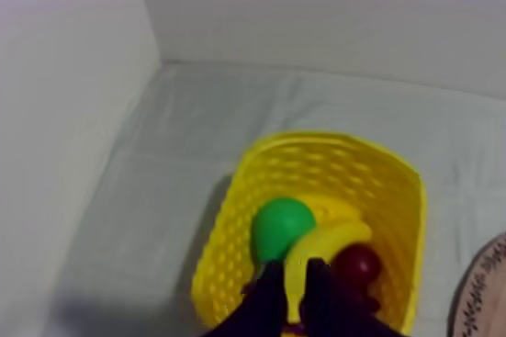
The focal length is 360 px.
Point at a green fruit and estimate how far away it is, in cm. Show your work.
Pixel: (282, 229)
Edge pixels: (254, 250), (302, 202)
Apparent span = √((302 - 254)² + (250 - 202)²) = 68 px
True span ≈ 7.6 cm
Depth = focal length × true span / apparent span = 360 × 7.6 / 68 = 40.2 cm
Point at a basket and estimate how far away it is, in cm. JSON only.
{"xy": [397, 211], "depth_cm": 38.2}
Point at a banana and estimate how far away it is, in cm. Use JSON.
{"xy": [325, 244], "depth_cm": 35.8}
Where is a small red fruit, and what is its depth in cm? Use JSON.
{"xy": [358, 263], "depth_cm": 36.3}
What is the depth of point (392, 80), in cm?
58.5
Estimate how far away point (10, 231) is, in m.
0.32
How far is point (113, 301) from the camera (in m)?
0.40
